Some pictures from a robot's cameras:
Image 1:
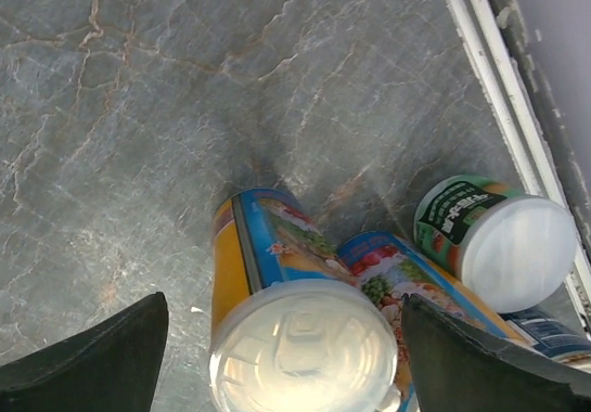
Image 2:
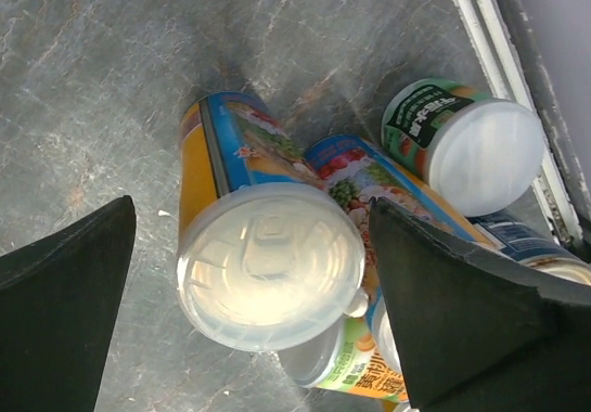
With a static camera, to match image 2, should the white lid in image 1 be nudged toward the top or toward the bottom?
toward the top
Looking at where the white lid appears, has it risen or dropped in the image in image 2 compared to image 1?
risen
